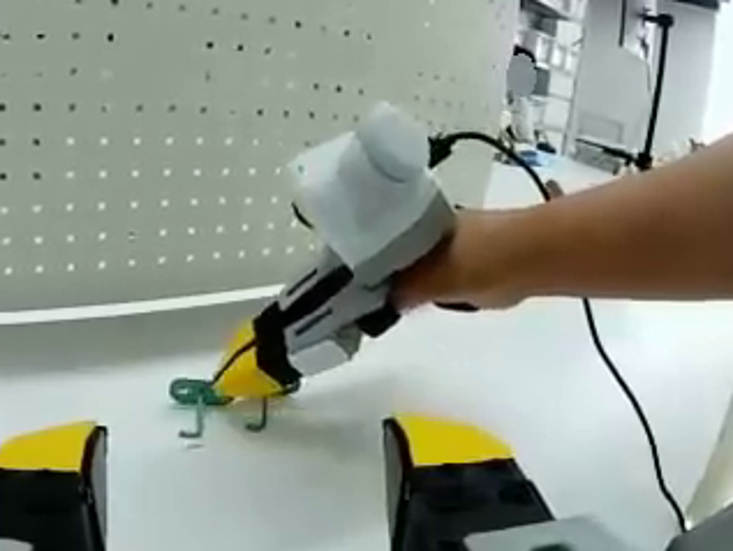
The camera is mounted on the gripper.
camera proximity point (33, 65) vs point (565, 96): point (33, 65)
camera proximity point (618, 253) vs point (479, 369): point (618, 253)
camera proximity point (15, 5) vs point (394, 68): point (15, 5)
measured depth of point (15, 288) (cm): 31.0
estimated 3D distance, point (394, 68) to point (15, 288) (cm): 39.6
dist point (33, 65) to point (15, 5) (cm): 4.6
